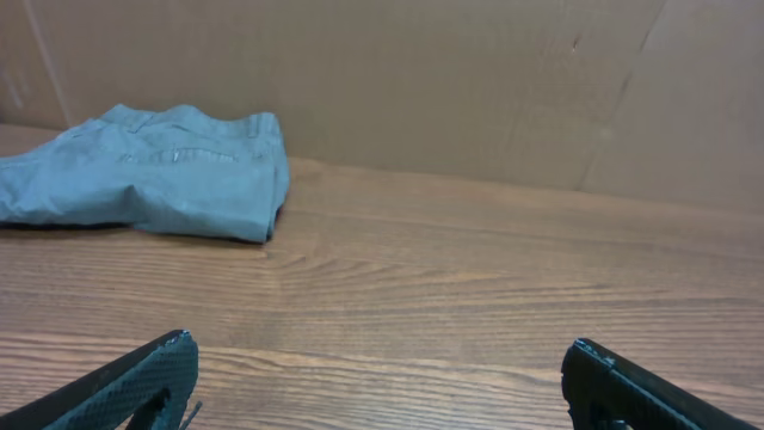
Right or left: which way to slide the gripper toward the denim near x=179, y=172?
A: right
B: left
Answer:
B: left
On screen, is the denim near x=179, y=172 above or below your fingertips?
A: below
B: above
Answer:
B: above
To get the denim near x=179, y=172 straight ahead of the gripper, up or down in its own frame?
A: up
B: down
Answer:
B: down
